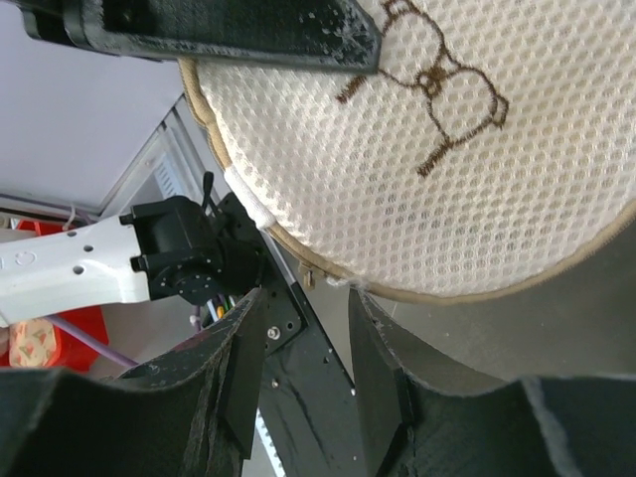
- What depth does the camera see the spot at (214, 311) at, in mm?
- Roughly 487 millimetres
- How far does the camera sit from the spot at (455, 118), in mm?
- Roughly 128 millimetres
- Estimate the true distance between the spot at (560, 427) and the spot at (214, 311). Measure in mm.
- Roughly 485 millimetres
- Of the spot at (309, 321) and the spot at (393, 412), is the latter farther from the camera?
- No
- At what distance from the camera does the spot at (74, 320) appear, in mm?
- Roughly 565 millimetres
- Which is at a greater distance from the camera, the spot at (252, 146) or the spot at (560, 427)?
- The spot at (252, 146)
